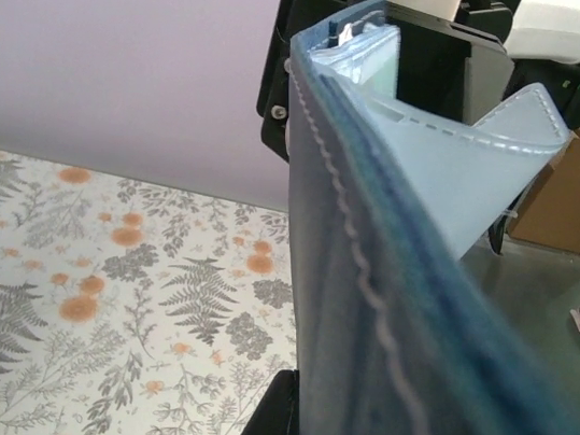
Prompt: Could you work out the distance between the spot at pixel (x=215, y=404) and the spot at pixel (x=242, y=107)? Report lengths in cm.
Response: about 49.2 cm

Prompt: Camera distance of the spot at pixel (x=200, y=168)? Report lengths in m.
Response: about 0.865 m

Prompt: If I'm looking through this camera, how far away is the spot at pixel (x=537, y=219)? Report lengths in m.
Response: about 0.881 m

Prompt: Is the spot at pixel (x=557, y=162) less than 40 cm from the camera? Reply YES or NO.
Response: NO

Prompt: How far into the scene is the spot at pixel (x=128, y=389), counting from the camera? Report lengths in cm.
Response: about 48.9 cm

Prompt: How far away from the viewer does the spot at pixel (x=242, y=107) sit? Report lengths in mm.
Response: about 801 mm

